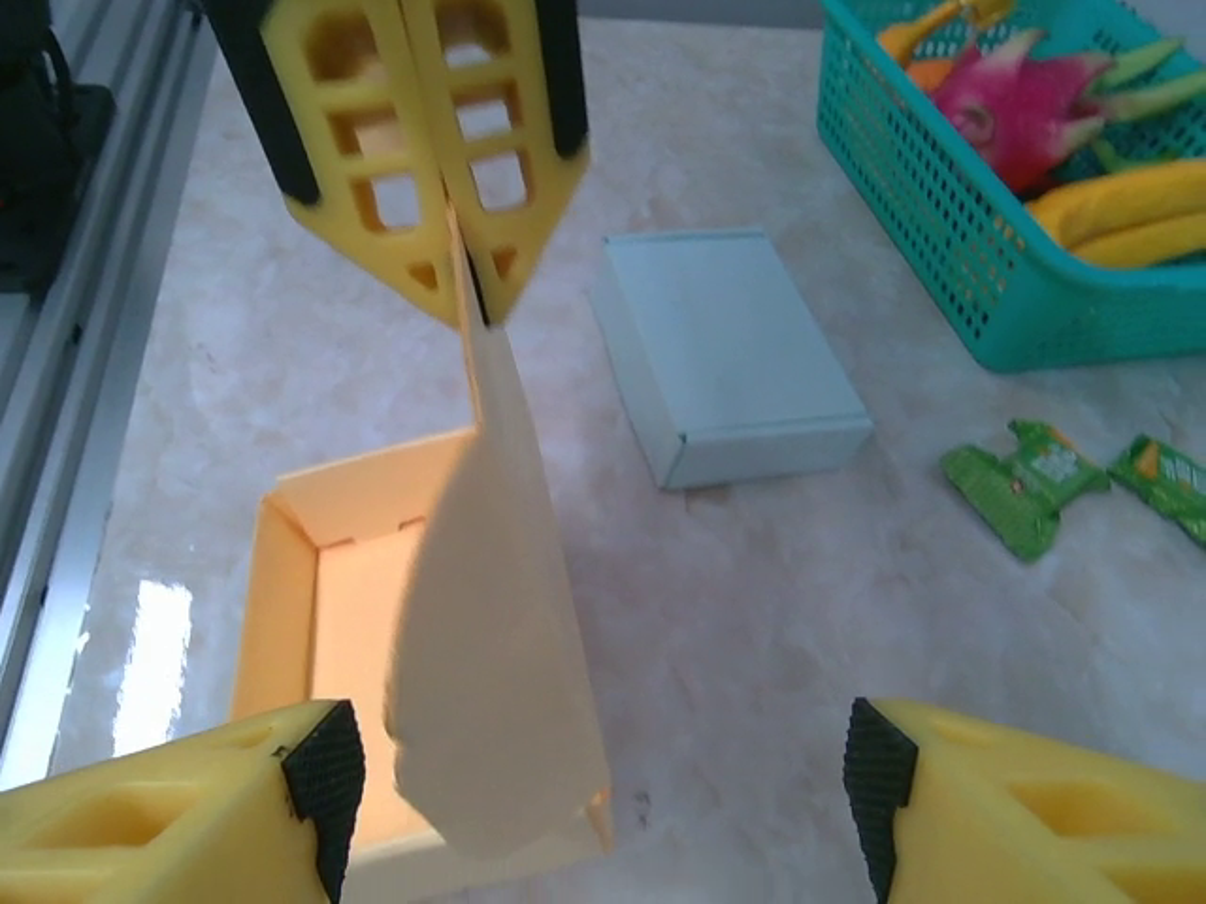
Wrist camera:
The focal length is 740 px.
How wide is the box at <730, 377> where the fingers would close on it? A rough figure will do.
113 millimeters.
